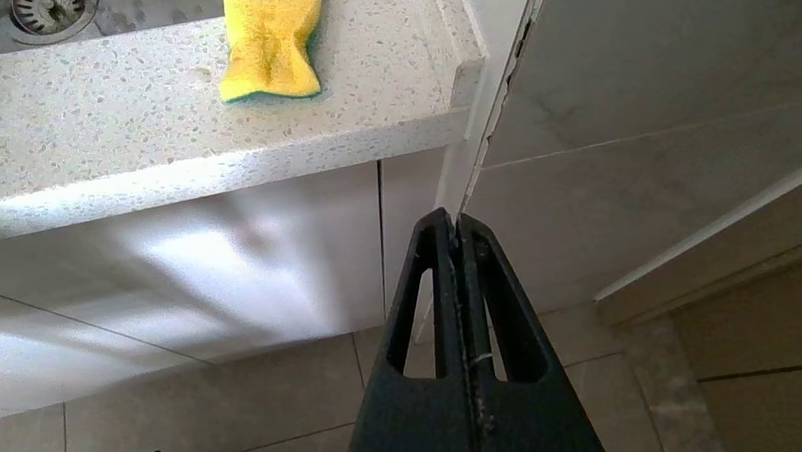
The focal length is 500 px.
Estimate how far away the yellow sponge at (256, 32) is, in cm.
30.1
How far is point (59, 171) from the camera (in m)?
0.292
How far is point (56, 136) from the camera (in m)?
0.299
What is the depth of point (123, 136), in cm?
29.9
